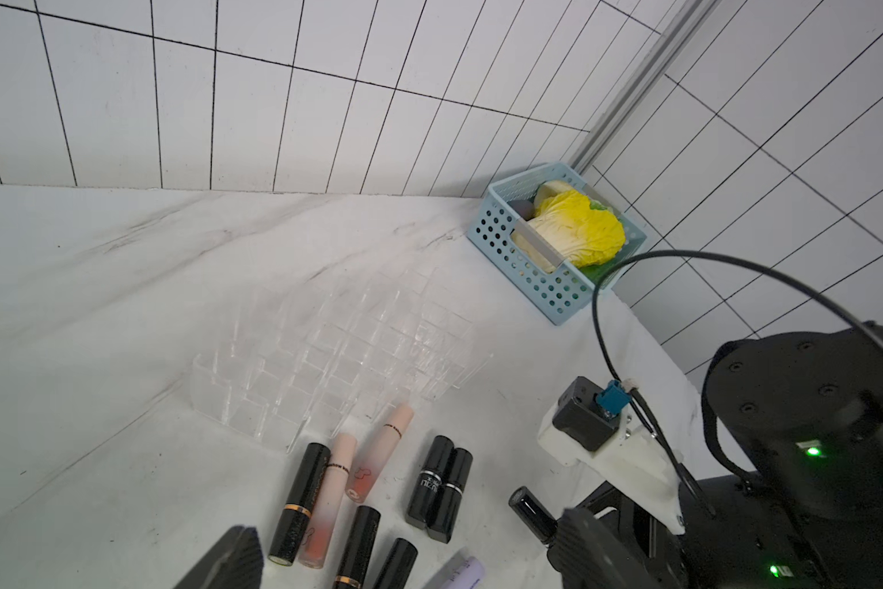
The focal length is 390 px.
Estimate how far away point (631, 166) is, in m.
0.705
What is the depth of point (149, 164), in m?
0.414
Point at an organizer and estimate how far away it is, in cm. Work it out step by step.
Position in the image: (319, 357)
Edge pixels: (312, 288), (353, 418)
Size in the image = sqrt((353 - 312)**2 + (418 - 288)**2) = 136 px
Actual size ~ 14.0 cm
Distance = focal length * actual size / size in the image = 390 * 14.0 / 136 = 40.1 cm
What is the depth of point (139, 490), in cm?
25.9
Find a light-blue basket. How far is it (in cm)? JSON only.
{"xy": [561, 291], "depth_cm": 51.6}
